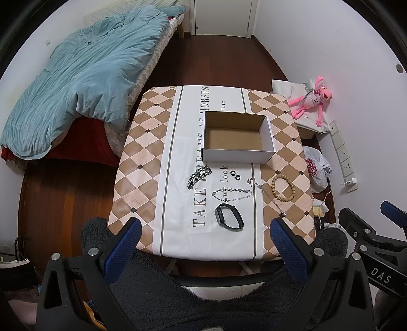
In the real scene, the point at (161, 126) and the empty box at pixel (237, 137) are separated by 239 millimetres, point to point.
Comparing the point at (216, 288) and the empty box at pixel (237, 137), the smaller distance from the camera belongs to the point at (216, 288).
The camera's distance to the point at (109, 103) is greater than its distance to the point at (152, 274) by 116 millimetres.
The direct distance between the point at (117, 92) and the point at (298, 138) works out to 638 millimetres.
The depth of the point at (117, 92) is 416 millimetres.
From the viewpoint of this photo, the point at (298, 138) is 453 millimetres away.
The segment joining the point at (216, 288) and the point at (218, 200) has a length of 231 millimetres.
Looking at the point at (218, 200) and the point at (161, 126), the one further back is the point at (161, 126).
